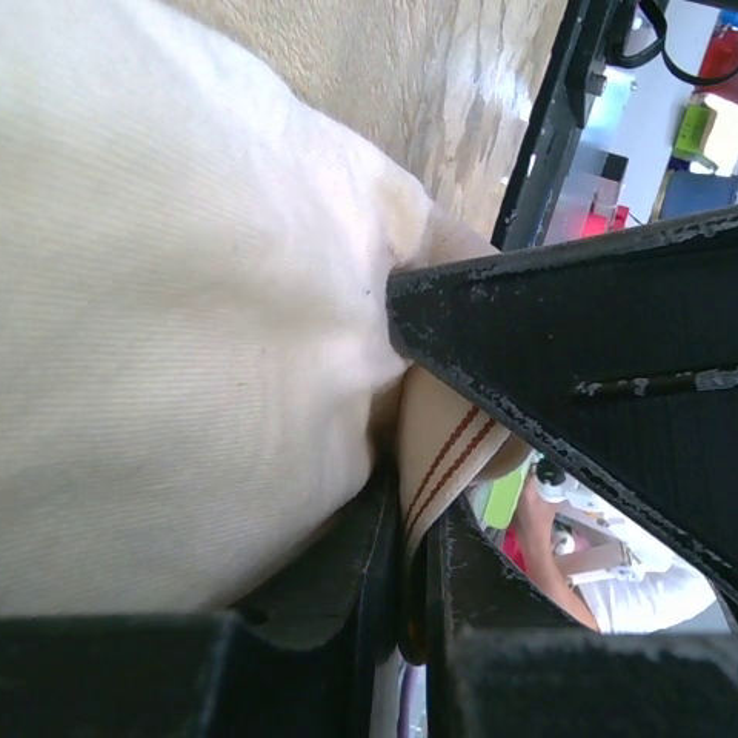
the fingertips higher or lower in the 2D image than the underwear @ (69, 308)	lower
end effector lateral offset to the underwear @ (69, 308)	2.6 cm left
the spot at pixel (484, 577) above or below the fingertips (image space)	below
